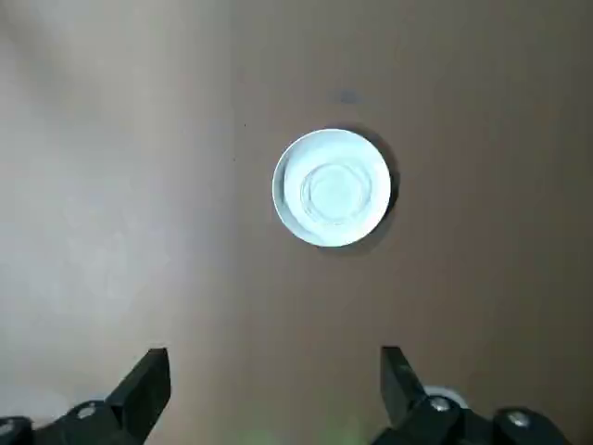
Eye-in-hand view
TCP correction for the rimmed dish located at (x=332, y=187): 62 mm to the right, 64 mm up
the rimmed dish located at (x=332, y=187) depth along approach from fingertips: 429 mm
